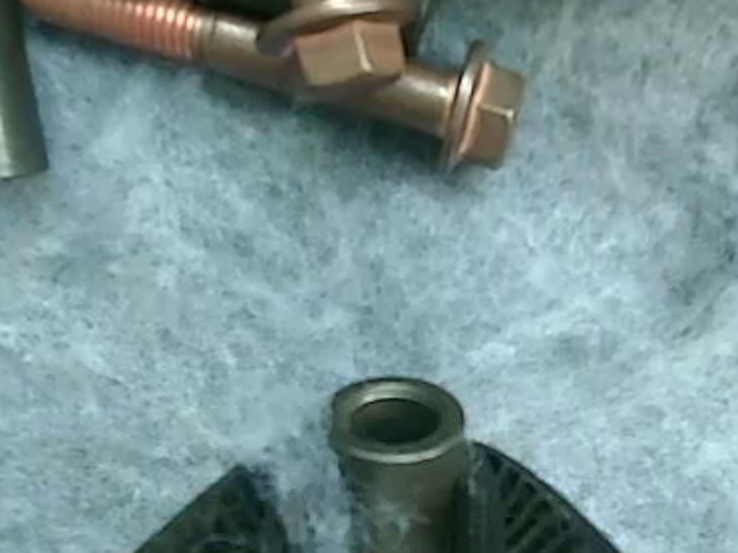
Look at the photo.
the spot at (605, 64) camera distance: 13 cm
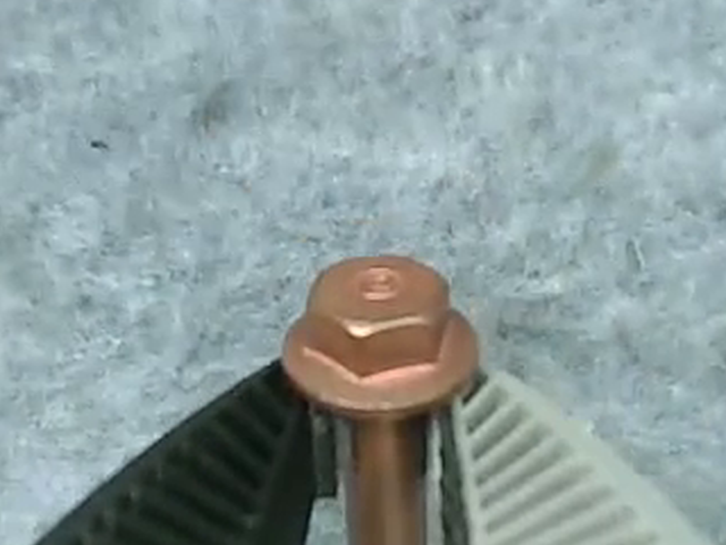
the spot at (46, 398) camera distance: 15 cm
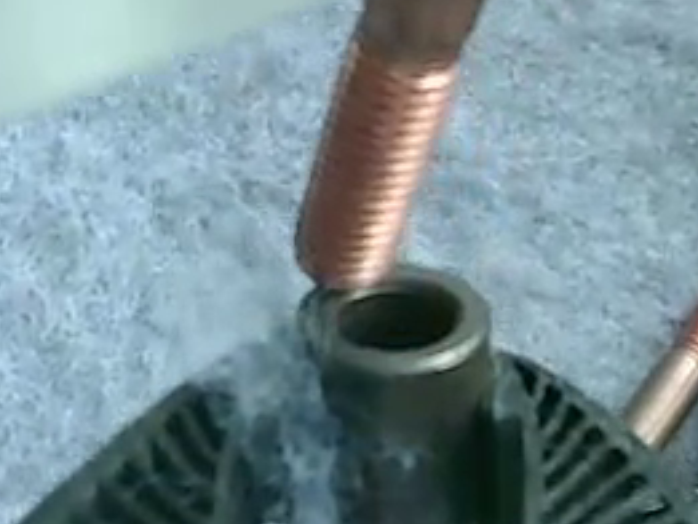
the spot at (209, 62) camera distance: 27 cm
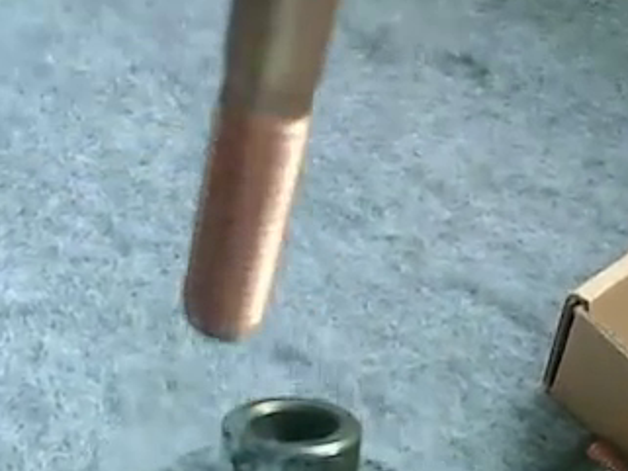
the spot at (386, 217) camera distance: 30 cm
